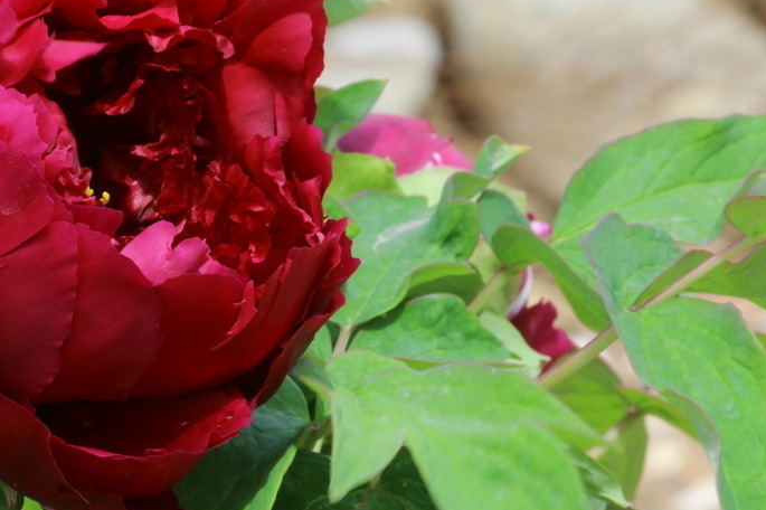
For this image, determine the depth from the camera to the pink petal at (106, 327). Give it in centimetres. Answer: 44.1 centimeters
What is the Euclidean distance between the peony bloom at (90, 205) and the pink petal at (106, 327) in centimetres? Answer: 3.4 centimeters
